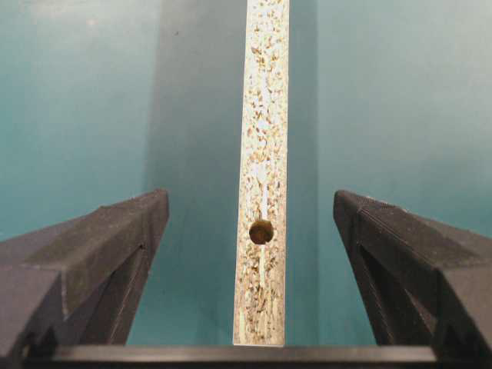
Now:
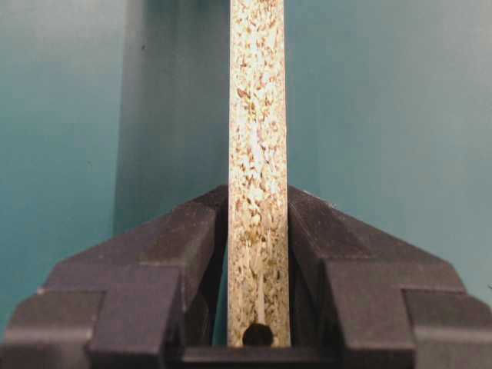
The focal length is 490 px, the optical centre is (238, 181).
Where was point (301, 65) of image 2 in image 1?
[307, 50]
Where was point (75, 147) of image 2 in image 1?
[118, 111]
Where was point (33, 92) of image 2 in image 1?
[84, 66]
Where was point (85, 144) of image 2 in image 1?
[126, 108]
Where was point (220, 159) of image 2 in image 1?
[238, 123]
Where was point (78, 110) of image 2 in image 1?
[121, 81]
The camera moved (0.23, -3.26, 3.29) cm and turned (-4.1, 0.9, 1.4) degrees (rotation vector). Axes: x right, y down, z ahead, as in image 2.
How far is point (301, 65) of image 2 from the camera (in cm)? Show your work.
In image 1: (307, 50)
Lens distortion: small
Without the rotation = (307, 50) rotated by (4.1, -0.9, -1.4) degrees = (297, 10)
Shift in y = 10 - 65 = -55 px
Pixels from centre = 10 - 181 = -171 px
Depth = (focal length * move down - pixels from centre * move ahead) / shift = (490 * (-3.26) - (-171) * 3.29) / (-55) = (-1597.4 - (-562.59)) / (-55) = -1034.81 / (-55) = 18.8 cm
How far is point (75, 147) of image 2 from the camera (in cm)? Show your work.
In image 1: (118, 111)
Lens distortion: small
Without the rotation = (118, 111) rotated by (4.1, -0.9, -1.4) degrees = (106, 78)
Shift in y = 78 - 147 = -69 px
Pixels from centre = 78 - 181 = -103 px
Depth = (focal length * move down - pixels from centre * move ahead) / shift = (490 * (-3.26) - (-103) * 3.29) / (-69) = (-1597.4 - (-338.87)) / (-69) = -1258.53 / (-69) = 18.2 cm
